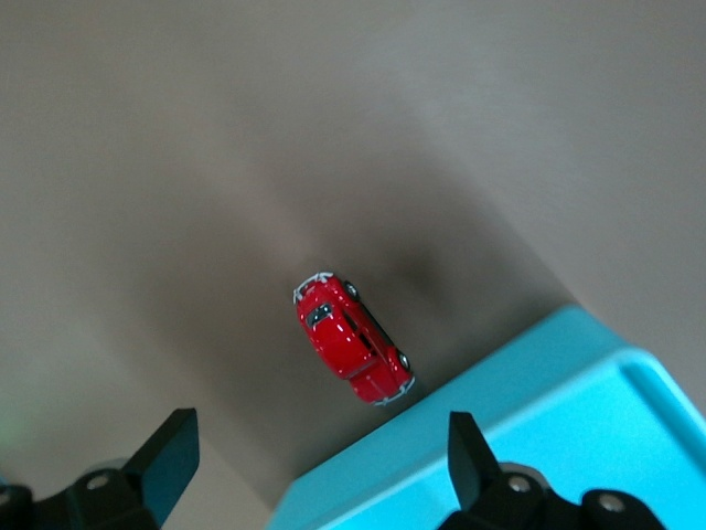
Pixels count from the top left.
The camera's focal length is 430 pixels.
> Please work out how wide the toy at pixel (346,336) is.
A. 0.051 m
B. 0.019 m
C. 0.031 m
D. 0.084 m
A
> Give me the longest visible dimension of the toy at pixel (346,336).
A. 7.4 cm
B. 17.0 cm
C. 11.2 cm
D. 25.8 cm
C
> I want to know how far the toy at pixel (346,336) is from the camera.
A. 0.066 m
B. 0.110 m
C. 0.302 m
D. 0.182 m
C
